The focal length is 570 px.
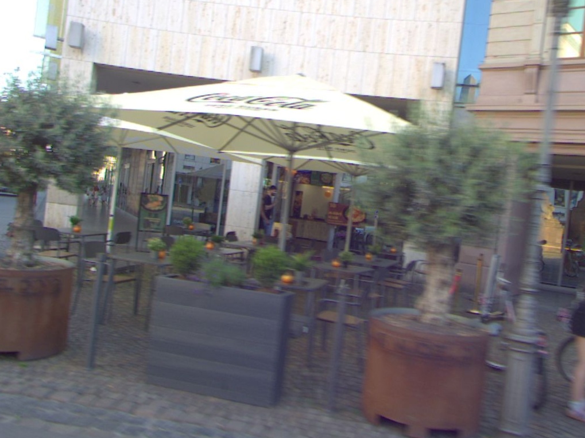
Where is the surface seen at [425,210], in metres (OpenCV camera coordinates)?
(0.99, -0.06, 4.12)

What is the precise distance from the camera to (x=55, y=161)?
510 cm

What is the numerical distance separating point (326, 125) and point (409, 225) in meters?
1.33

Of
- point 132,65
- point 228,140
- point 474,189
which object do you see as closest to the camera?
point 474,189

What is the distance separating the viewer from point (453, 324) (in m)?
4.44

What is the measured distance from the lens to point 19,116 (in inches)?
182

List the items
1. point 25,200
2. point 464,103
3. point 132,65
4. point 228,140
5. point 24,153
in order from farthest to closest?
point 132,65
point 228,140
point 25,200
point 24,153
point 464,103

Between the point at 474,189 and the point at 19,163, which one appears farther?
the point at 19,163

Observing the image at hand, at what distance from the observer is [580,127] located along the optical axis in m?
11.0

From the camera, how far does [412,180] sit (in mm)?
3801

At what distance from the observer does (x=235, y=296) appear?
14.5 feet

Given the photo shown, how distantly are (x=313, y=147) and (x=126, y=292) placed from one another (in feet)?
11.8

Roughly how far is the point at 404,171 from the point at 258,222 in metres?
10.3

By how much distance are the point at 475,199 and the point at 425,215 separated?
56 centimetres

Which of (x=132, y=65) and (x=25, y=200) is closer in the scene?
(x=25, y=200)

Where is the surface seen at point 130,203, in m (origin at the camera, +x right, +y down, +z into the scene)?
(-7.33, -0.69, 26.43)

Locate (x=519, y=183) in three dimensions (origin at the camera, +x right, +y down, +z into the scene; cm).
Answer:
(162, -25, 395)

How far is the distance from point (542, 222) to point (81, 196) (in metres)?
3.83

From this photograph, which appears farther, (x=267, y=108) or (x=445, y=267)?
(x=267, y=108)

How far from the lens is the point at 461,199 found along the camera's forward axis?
3.78 m

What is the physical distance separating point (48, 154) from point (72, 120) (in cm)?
38

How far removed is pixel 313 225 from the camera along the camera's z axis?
2559 cm

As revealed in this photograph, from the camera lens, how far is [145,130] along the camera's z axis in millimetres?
7987
